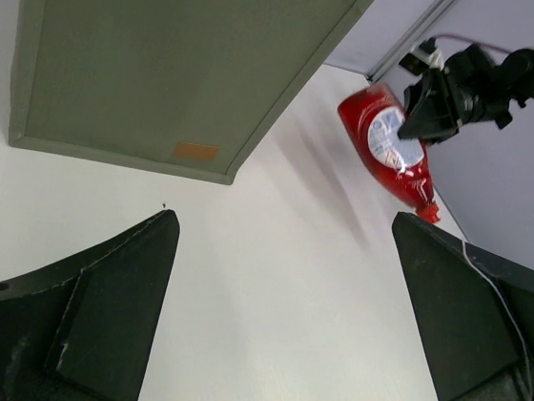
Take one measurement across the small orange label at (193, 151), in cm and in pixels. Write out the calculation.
Real span ≈ 4.8 cm
Endpoints: (176, 149), (217, 154)
Span in the image = √((217 - 176)² + (154 - 149)²) = 41 px
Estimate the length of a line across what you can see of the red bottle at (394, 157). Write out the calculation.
Real span ≈ 8.3 cm
Endpoints: (370, 171), (422, 142)
Span in the image = √((422 - 370)² + (171 - 142)²) = 60 px
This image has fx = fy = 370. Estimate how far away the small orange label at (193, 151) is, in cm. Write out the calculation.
Depth = focal length · real span / span in the image = 370 · 4.8 / 41 = 43.3 cm
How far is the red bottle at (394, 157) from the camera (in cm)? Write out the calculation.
Depth = focal length · real span / span in the image = 370 · 8.3 / 60 = 51.2 cm
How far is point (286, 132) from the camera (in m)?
0.637
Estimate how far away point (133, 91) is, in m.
0.356
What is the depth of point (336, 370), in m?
0.427
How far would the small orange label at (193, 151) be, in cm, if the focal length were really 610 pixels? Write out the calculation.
Depth = focal length · real span / span in the image = 610 · 4.8 / 41 = 71.4 cm
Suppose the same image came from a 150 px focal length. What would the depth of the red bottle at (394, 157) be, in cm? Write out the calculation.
Depth = focal length · real span / span in the image = 150 · 8.3 / 60 = 20.8 cm
